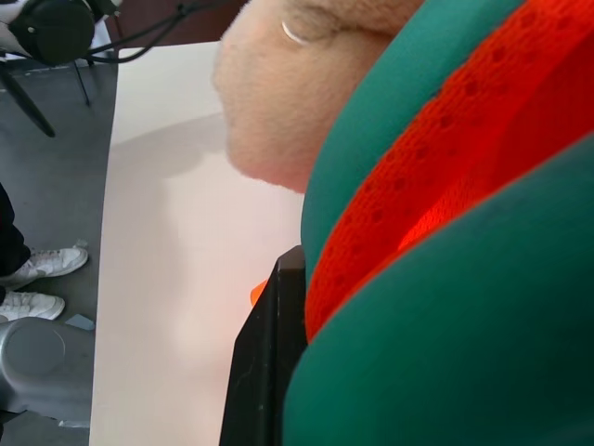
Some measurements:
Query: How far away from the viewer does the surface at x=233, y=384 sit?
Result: 6.7 cm
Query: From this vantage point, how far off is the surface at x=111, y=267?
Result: 30.4 cm
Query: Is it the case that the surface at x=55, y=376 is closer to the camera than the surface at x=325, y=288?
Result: No
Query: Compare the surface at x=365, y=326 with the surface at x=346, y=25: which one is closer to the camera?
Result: The surface at x=365, y=326
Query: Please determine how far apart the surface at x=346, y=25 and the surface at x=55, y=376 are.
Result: 43.3 cm
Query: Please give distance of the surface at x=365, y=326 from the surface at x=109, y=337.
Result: 26.1 cm
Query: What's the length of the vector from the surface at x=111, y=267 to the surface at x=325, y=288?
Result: 29.0 cm
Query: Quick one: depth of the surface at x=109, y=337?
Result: 26.3 cm
